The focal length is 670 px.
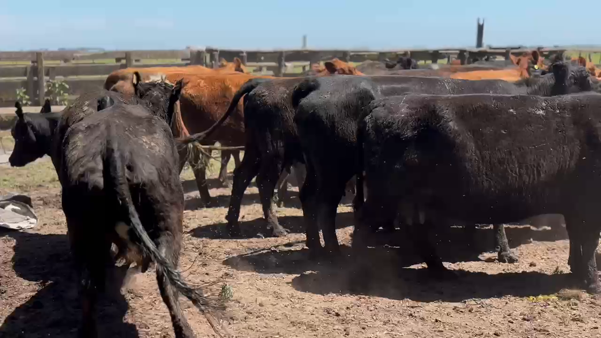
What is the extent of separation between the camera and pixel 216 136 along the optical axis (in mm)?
8875

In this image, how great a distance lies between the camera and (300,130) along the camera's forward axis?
6.36 metres

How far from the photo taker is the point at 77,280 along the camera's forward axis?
3.93 m

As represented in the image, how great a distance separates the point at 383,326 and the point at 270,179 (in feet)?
10.0

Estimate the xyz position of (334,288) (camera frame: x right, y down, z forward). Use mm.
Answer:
(275, 978, 5477)

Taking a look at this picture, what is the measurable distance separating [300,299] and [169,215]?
1.62m

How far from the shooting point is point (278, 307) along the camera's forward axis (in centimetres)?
496

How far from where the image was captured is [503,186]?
532 centimetres

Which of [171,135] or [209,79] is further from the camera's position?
[209,79]

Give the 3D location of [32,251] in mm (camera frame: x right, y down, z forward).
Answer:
(-2498, 769, 6262)

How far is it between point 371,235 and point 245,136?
88.8 inches

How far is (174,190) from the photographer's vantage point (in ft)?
13.4

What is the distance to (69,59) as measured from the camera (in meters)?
21.7

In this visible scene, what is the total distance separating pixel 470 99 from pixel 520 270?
1647 millimetres

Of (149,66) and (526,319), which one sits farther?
(149,66)

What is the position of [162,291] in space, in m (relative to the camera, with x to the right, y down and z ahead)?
(-0.78, 0.69, 3.80)

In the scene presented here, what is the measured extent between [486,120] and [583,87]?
2676mm

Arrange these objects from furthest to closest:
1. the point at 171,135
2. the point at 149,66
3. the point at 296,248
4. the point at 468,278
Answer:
the point at 149,66, the point at 296,248, the point at 468,278, the point at 171,135

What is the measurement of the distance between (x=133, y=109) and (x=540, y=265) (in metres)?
3.90

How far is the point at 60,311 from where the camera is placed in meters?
4.81

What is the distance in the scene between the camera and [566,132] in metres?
5.45

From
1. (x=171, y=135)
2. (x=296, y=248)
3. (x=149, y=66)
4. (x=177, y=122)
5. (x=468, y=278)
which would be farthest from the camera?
(x=149, y=66)

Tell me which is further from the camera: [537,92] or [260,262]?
[537,92]
